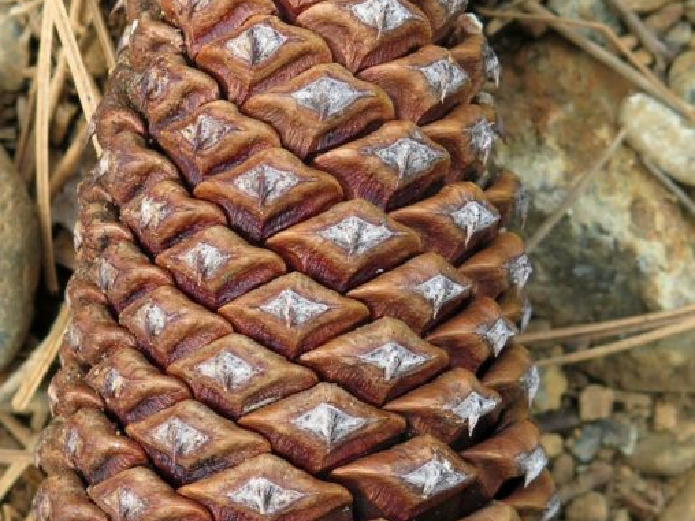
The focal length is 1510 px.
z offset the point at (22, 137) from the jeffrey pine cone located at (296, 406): 7 centimeters
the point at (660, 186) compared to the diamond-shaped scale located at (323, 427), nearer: the diamond-shaped scale located at (323, 427)
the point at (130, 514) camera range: 18 centimeters
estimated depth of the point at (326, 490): 17 centimeters
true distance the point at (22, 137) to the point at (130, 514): 9 centimeters
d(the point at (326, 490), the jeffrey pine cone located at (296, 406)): 1 centimeter
